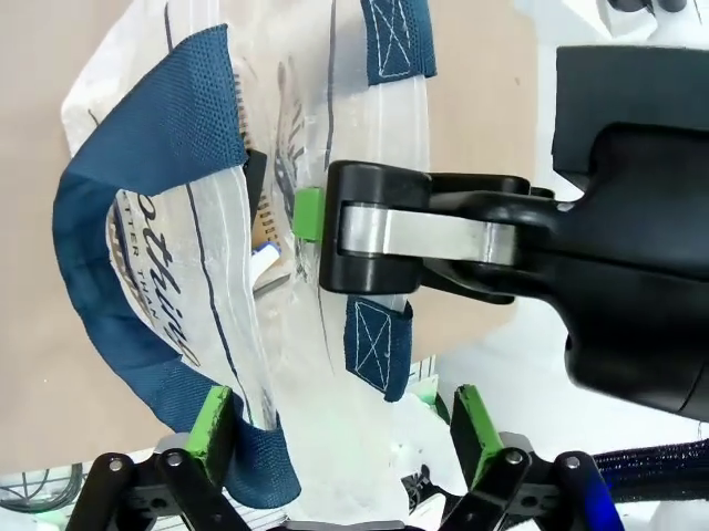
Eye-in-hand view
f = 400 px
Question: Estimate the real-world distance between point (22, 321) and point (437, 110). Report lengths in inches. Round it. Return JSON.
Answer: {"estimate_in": 23}

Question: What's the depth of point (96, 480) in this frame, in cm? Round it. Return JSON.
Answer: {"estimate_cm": 8}

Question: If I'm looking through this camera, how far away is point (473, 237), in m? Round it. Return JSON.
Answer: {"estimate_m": 0.09}

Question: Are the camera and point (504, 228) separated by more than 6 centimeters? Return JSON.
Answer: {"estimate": true}

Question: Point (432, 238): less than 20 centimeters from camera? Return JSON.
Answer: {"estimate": true}

